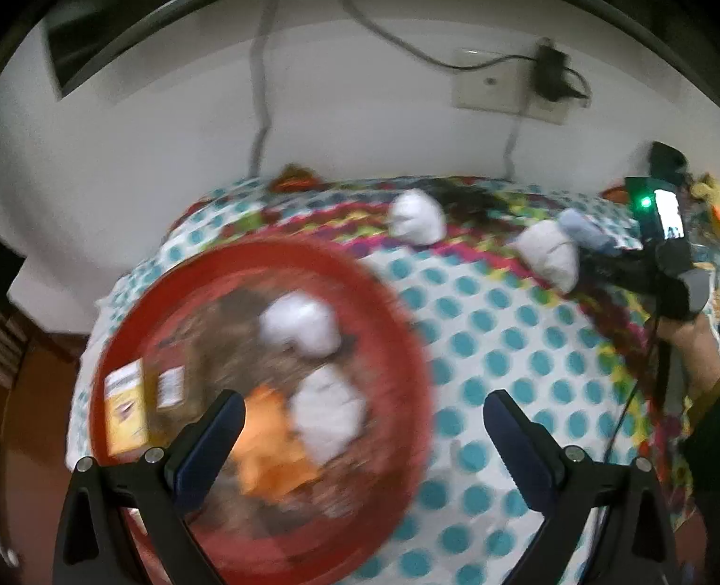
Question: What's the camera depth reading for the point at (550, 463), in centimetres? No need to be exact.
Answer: 6 centimetres

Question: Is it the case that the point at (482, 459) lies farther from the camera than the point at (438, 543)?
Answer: yes

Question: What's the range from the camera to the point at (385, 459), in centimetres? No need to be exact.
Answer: 18 centimetres

